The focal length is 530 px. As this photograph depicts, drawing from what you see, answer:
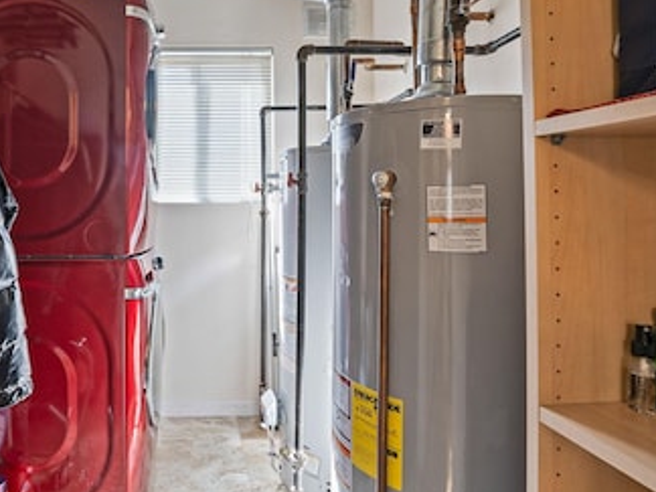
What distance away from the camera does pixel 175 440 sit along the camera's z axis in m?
2.84

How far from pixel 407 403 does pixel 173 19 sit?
8.49 feet

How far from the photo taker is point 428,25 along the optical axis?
1.44 m

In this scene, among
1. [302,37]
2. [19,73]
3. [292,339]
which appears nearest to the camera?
[19,73]

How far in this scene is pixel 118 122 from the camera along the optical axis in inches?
68.6

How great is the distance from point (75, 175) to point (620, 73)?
1.56 metres

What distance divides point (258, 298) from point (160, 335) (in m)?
0.64

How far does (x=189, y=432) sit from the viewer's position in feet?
9.70

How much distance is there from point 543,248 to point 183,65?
2.56m

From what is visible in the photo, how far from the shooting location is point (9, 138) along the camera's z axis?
166cm

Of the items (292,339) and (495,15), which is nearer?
(495,15)

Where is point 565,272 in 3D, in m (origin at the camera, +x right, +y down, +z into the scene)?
(0.34, 0.03, 0.91)

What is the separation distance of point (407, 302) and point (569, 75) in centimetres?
48

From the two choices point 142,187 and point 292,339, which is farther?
point 292,339

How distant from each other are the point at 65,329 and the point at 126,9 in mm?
1158

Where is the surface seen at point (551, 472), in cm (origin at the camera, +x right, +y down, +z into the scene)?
(31, 33, 93)

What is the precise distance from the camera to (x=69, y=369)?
1812 millimetres

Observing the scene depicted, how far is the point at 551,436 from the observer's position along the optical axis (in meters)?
0.93

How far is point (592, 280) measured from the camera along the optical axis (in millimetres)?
926

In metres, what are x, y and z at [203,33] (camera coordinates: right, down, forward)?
(-0.73, -1.24, 2.92)

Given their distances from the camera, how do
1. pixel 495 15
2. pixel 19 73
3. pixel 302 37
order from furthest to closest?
pixel 302 37 > pixel 495 15 > pixel 19 73

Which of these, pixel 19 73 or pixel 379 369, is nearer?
pixel 379 369

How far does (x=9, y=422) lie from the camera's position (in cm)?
180
